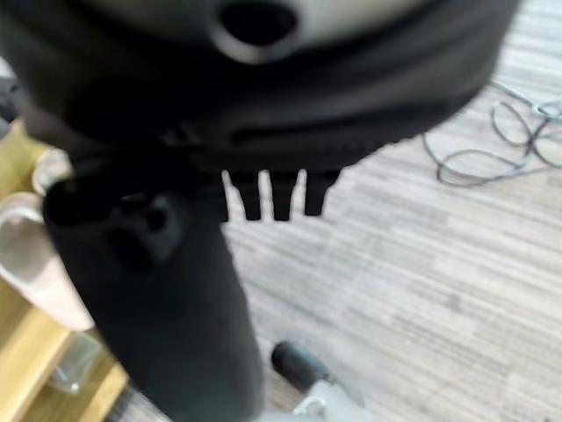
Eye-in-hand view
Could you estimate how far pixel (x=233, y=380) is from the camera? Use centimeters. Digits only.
7.6
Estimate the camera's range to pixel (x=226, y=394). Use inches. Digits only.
3.0
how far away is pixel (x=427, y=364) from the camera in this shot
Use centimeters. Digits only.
48.0
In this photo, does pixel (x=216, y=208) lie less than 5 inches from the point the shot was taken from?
yes
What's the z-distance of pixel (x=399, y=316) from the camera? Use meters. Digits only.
0.518
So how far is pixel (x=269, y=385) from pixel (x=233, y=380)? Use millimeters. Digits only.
522
